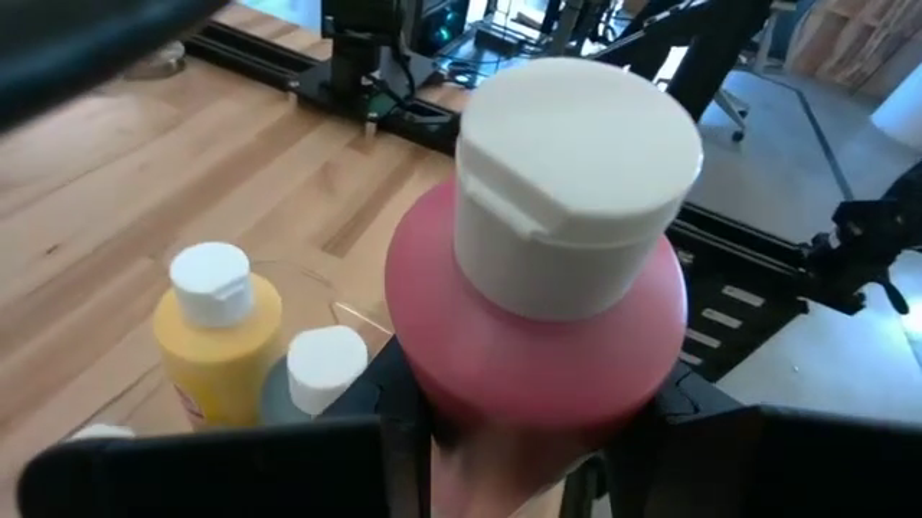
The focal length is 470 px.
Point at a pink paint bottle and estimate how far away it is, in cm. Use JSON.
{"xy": [536, 324], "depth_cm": 7.2}
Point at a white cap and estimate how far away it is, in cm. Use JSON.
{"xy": [578, 158], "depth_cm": 5.7}
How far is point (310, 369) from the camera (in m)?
0.162
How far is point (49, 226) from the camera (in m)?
0.374
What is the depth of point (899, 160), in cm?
338.0
